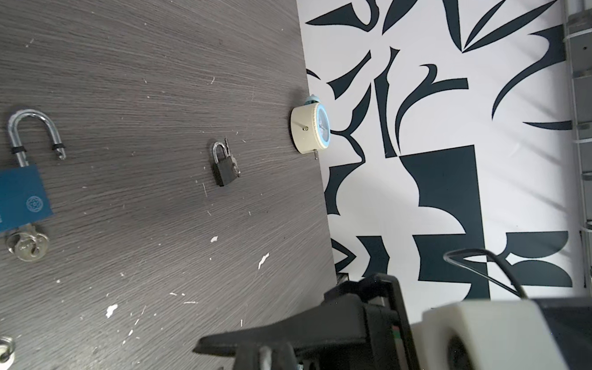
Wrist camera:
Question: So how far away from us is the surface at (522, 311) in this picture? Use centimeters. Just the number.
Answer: 8.3

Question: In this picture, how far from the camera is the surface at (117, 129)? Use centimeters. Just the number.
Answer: 25.5

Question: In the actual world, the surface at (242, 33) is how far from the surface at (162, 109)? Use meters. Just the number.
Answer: 0.218

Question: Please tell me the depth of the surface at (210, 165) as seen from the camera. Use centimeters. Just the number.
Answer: 36.2

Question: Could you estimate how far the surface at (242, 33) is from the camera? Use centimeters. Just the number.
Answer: 45.7

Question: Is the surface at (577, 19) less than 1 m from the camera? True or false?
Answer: true

